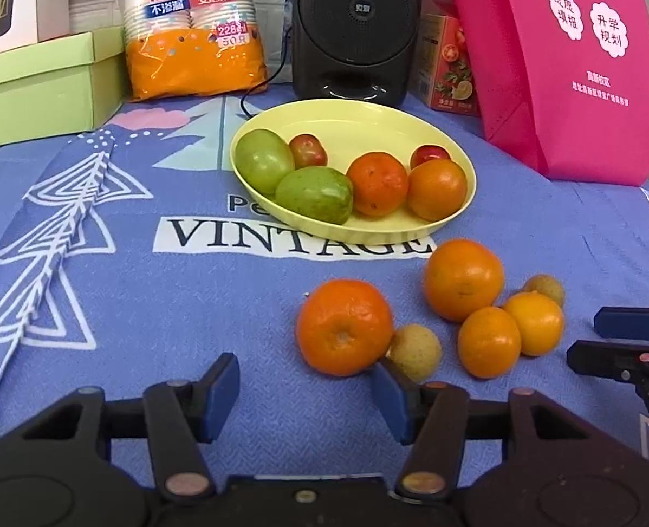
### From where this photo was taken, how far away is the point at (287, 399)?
16.5 cm.

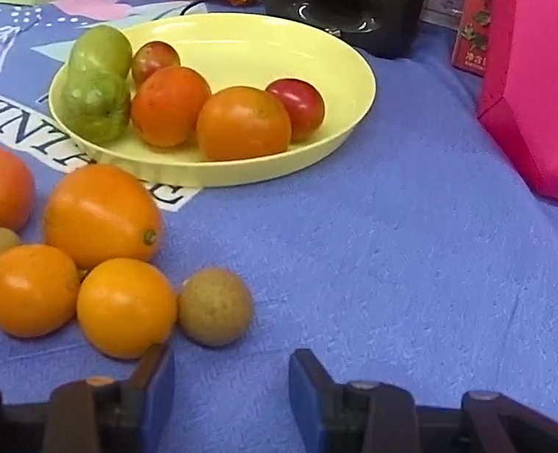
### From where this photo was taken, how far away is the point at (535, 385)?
17.8 cm.

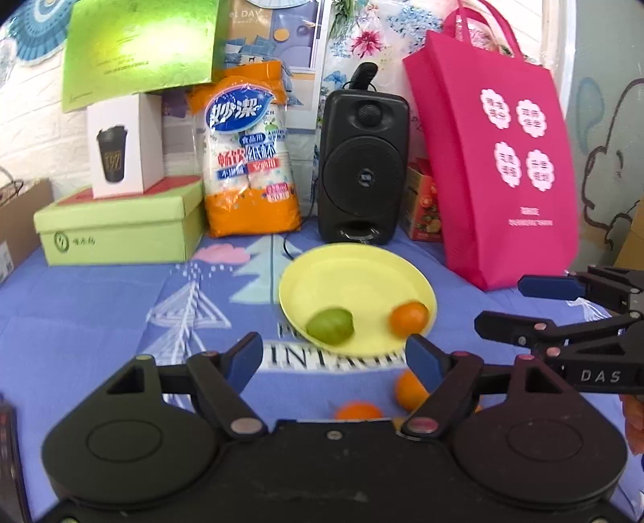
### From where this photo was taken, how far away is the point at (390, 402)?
26.3 cm.

